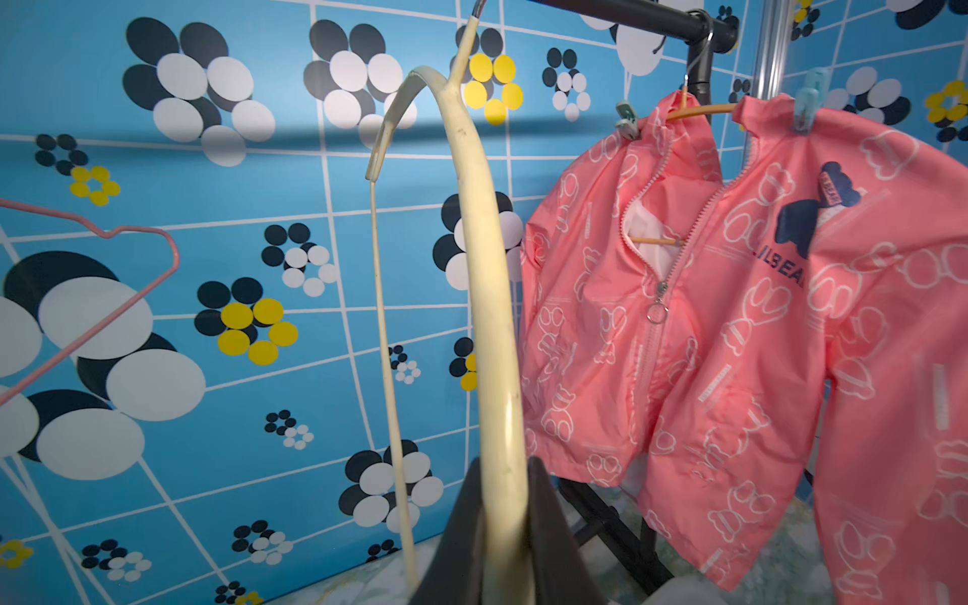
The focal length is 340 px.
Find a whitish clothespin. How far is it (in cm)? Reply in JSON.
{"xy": [811, 95], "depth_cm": 24.5}
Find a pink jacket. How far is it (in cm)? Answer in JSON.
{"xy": [814, 280], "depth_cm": 26.2}
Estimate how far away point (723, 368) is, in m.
0.314
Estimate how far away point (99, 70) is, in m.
0.349
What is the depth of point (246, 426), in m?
0.488
